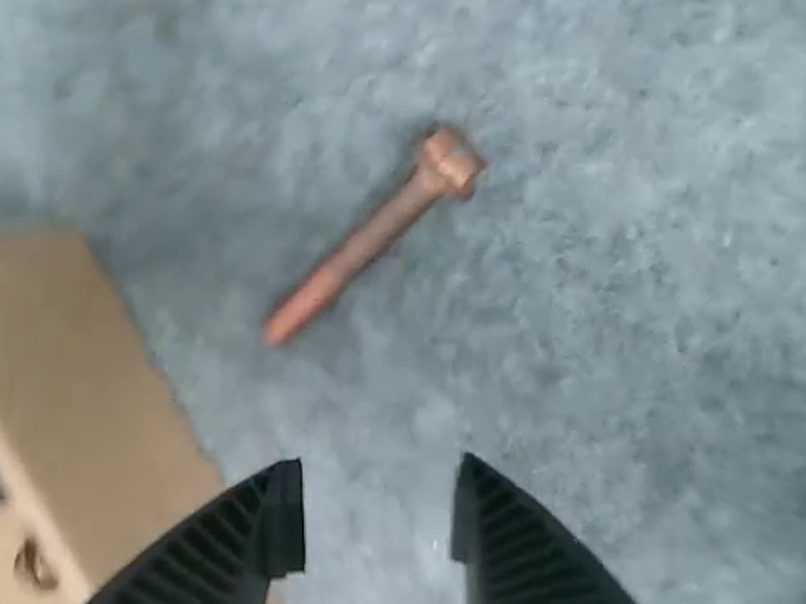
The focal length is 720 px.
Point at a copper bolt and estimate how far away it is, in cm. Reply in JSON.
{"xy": [32, 568], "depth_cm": 24.6}
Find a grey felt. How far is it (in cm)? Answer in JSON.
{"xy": [626, 326], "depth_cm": 18.4}
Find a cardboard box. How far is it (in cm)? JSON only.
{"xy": [7, 328], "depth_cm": 18.0}
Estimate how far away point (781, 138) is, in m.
0.163
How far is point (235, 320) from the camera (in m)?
0.217
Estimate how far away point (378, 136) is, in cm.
18.8
